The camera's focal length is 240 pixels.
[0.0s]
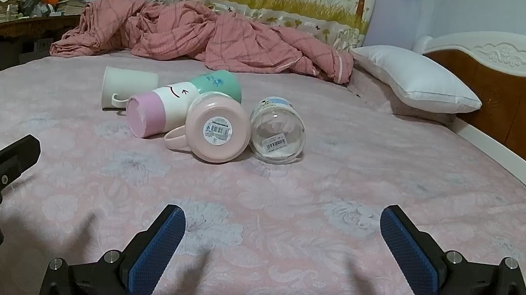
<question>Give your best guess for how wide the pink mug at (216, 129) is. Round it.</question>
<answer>approximately 3 in</answer>
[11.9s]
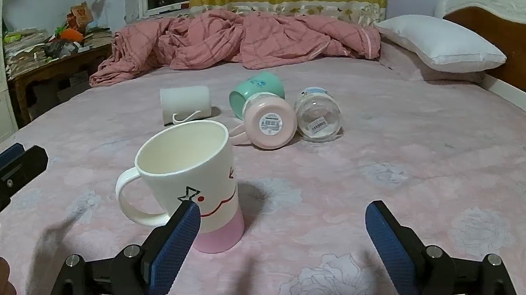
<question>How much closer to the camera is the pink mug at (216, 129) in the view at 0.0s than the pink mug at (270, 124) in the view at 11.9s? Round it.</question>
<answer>3 in</answer>
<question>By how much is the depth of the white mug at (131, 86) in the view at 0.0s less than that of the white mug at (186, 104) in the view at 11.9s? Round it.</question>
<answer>5 in</answer>
